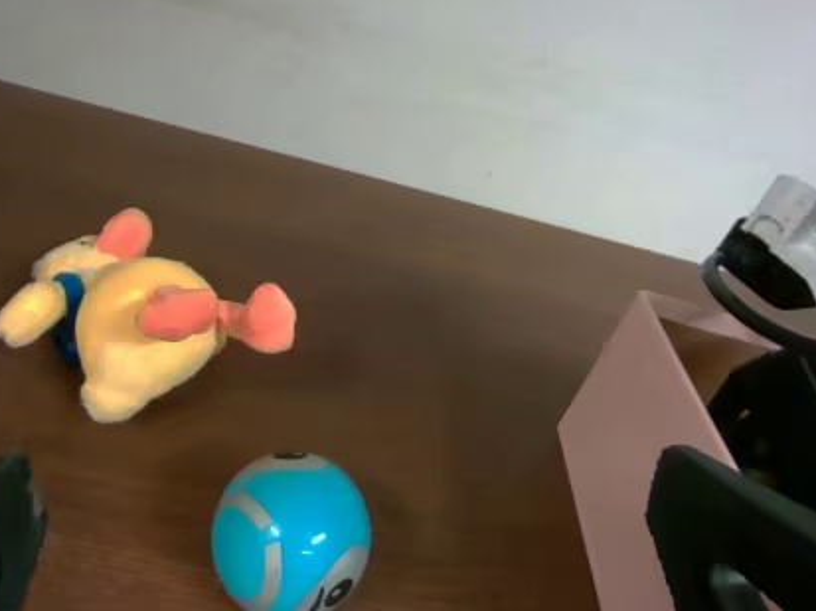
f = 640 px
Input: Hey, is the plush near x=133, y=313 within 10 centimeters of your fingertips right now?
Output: no
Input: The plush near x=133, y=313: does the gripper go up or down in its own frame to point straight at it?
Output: down
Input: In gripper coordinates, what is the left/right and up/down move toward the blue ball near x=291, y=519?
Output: left 2.0 centimeters / down 10.2 centimeters
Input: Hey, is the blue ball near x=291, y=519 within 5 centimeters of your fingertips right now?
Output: no
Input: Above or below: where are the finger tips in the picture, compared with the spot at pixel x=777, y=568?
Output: above
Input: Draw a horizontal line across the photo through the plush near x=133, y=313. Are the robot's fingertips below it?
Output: yes
